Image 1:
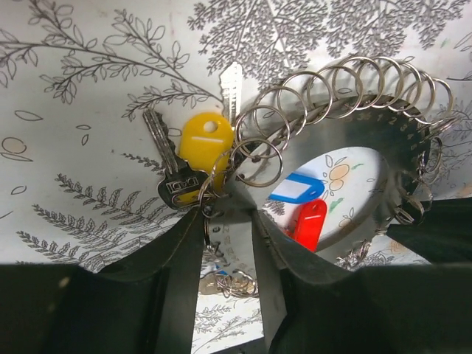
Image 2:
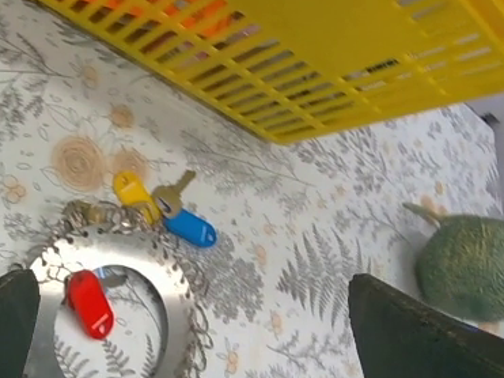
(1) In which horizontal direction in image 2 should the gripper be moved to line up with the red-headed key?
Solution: left
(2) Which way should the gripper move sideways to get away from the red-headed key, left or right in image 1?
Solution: left
